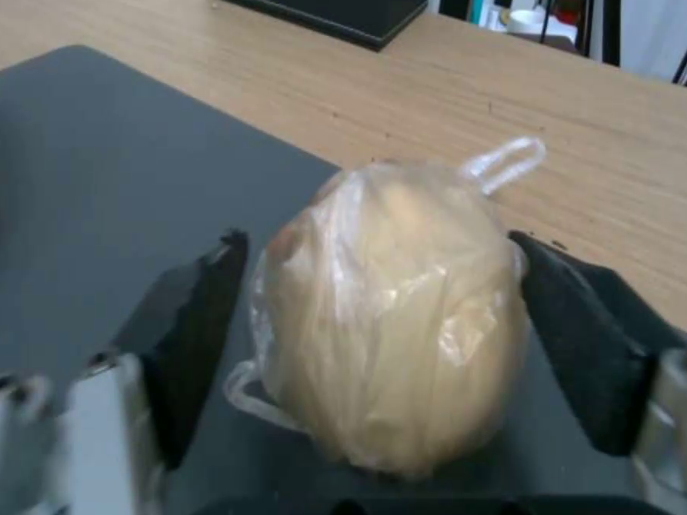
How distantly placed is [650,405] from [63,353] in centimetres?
16.6

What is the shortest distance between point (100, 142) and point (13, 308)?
0.276 feet

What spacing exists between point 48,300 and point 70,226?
0.104 ft

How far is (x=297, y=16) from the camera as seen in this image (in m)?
0.337

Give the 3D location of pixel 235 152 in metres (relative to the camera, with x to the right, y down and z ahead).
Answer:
(-0.055, -0.041, 0.196)

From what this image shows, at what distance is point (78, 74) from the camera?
0.239 meters

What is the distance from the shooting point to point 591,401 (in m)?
0.088

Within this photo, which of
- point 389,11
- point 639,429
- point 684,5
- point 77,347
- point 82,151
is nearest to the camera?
point 639,429

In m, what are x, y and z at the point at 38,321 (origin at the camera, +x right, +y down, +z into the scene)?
(-0.106, 0.017, 0.134)

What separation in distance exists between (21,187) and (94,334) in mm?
87

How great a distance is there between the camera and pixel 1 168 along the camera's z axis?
0.596ft

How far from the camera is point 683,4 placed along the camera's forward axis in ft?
6.240

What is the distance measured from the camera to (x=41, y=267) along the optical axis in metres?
0.148

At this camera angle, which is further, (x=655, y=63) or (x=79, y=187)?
(x=655, y=63)

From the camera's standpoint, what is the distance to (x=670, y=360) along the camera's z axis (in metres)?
0.073

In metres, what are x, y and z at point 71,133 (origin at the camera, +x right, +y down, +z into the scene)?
(-0.144, -0.049, 0.201)

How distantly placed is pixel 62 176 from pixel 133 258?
64mm

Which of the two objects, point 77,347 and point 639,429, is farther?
point 77,347

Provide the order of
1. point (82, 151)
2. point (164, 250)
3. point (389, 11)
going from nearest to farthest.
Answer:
point (164, 250) < point (82, 151) < point (389, 11)

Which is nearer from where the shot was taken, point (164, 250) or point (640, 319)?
point (640, 319)

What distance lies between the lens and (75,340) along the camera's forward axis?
13.0 cm

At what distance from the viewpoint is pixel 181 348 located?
0.085 m
